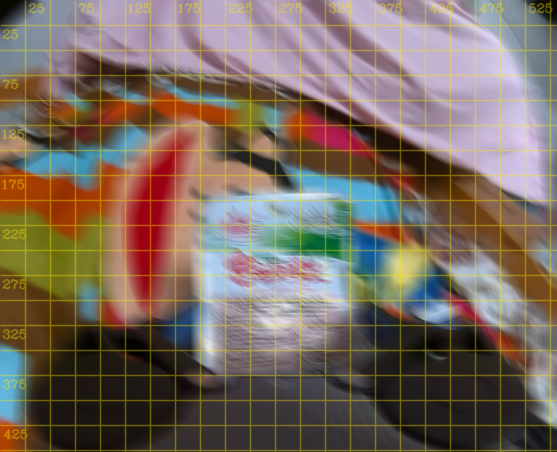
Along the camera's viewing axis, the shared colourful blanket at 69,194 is 24cm out.
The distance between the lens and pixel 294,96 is 49cm.
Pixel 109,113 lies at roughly 33cm from the camera.
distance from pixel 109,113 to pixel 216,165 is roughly 23cm
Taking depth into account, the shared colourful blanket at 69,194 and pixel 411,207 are 66cm apart.
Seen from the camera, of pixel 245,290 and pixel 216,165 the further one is pixel 216,165.
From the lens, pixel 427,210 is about 58cm away.
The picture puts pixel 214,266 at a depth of 15cm.
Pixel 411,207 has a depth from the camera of 56cm.
